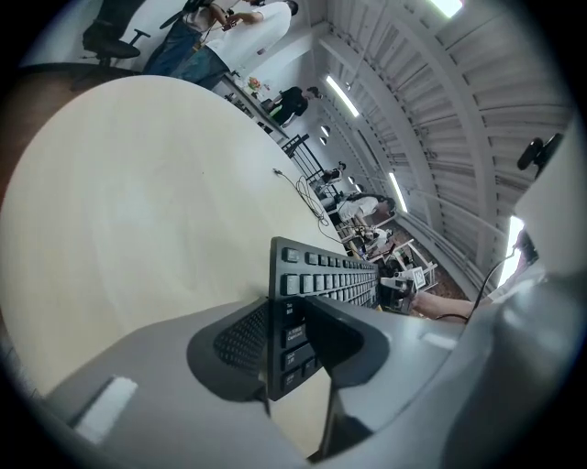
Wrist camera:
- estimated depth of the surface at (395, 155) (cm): 274
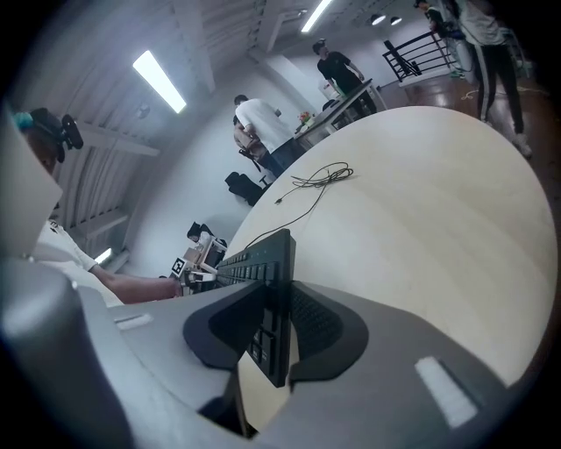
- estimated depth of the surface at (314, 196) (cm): 36
